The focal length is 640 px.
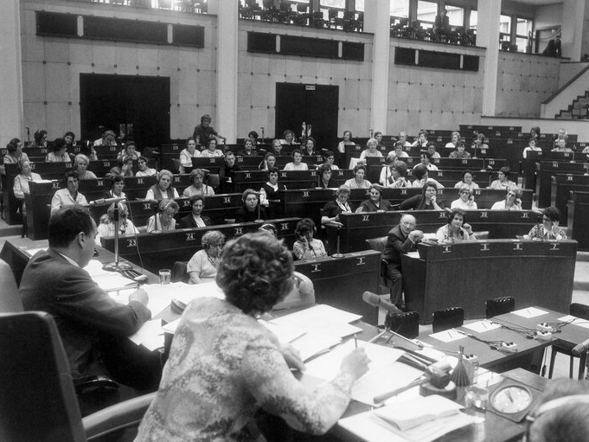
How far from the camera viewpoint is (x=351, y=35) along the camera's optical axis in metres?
18.3

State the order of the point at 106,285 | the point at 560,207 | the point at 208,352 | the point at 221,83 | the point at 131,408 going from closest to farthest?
the point at 208,352 → the point at 131,408 → the point at 106,285 → the point at 560,207 → the point at 221,83

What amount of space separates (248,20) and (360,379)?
1528cm

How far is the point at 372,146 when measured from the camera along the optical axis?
13633 millimetres

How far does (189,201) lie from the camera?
8.67 meters

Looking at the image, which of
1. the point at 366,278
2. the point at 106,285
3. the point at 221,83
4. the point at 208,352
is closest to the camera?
the point at 208,352

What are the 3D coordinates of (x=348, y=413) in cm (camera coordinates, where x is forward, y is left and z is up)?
(215, -18, -65)

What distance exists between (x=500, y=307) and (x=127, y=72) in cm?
1216

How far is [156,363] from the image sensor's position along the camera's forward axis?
3.45 metres

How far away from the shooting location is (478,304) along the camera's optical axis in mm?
7305

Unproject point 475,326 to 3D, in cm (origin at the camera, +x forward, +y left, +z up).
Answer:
(454, -128, -75)

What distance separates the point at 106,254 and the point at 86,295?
6.51 feet

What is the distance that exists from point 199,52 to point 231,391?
49.3 feet

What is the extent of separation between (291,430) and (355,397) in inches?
12.1

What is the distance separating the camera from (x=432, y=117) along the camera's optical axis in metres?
20.6

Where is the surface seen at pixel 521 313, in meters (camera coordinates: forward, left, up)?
(4.90, -1.74, -0.71)

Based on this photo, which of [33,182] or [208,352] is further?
[33,182]

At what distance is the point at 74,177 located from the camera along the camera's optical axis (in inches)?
349

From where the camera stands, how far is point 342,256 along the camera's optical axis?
6.32 meters

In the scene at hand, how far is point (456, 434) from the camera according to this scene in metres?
2.07

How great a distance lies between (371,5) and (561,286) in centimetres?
1324

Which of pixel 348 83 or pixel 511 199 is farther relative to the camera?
pixel 348 83

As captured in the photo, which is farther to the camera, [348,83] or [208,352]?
[348,83]
